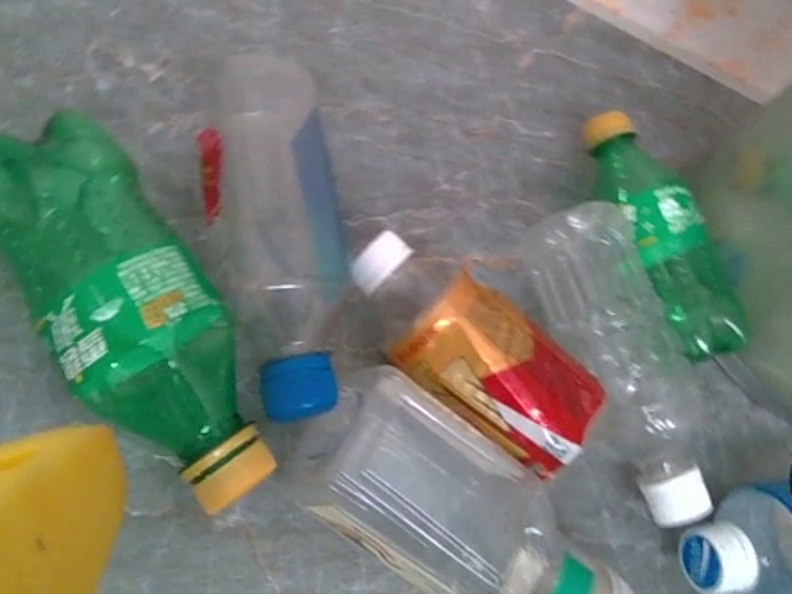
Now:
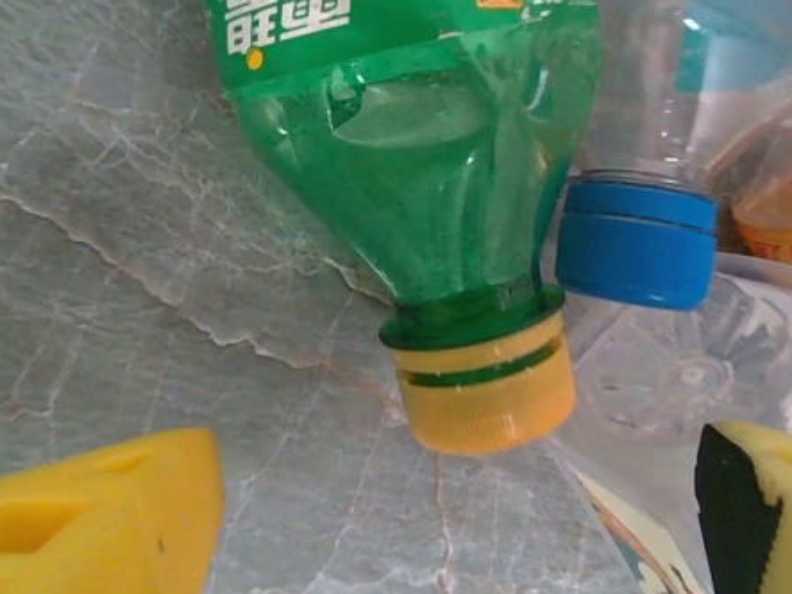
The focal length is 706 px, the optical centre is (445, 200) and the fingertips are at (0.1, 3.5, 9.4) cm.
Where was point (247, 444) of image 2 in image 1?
[140, 563]
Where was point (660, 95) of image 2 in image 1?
[273, 320]
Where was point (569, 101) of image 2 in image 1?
[212, 343]
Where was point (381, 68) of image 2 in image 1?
[125, 362]
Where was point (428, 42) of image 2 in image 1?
[136, 347]
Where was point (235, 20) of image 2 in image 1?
[66, 367]
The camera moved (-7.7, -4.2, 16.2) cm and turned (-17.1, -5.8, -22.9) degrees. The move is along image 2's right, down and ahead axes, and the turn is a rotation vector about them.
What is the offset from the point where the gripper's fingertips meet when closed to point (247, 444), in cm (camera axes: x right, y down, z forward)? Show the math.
In image 1: (140, 563)
Lens distortion: small
With the camera's turn undone = (140, 563) rotated by (17.1, 5.8, 22.9) degrees = (175, 209)
Disparity in y = 209 - 444 = -235 px
Pixels from centre = 209 - 200 = 9 px
Depth = (focal length · move down - pixels from centre · move ahead) / disparity = (706 · (-4.2) - 9 · 16.2) / (-235) = (-2965.2 - 145.8) / (-235) = -3111 / (-235) = 13.2 cm
Right of the camera = (x - centre x) · depth / focal length = (247 - 445) · 13.2 / 706 = -3.7 cm
Down from the camera = (y - centre y) · depth / focal length = (444 - 200) · 13.2 / 706 = 4.6 cm
Offset = (right, down, depth) - fingertips = (-3.7, 4.6, 13.2) - (0.1, 3.5, 9.4) = (-3.8, 1.1, 3.8) cm
Between the fingers? no
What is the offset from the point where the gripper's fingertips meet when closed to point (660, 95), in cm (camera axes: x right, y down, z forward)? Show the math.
In image 1: (273, 320)
Lens distortion: small
With the camera's turn undone = (273, 320) rotated by (17.1, 5.8, 22.9) degrees = (354, 51)
Disparity in x = 354 - 660 = -306 px
Pixels from centre = 354 - 445 = -91 px
Depth = (focal length · move right - pixels from centre · move ahead) / disparity = (706 · (-7.7) - (-91) · 16.2) / (-306) = (-5436.2 - (-1474.2)) / (-306) = -3962 / (-306) = 12.9 cm
Right of the camera = (x - centre x) · depth / focal length = (660 - 445) · 12.9 / 706 = 3.9 cm
Down from the camera = (y - centre y) · depth / focal length = (95 - 200) · 12.9 / 706 = -1.9 cm
Offset = (right, down, depth) - fingertips = (3.9, -1.9, 12.9) - (0.1, 3.5, 9.4) = (3.8, -5.4, 3.5) cm
Between the fingers? no
